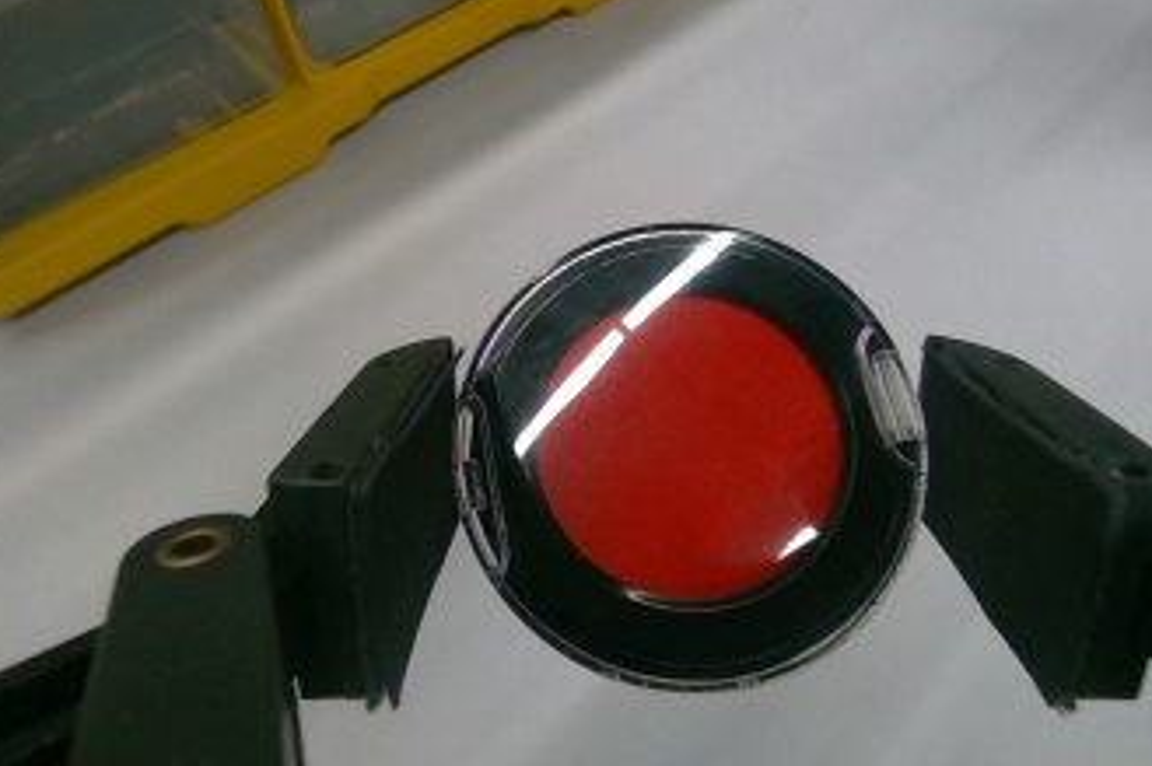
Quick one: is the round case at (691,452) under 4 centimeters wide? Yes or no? No.
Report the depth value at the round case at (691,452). 8.3 centimeters.
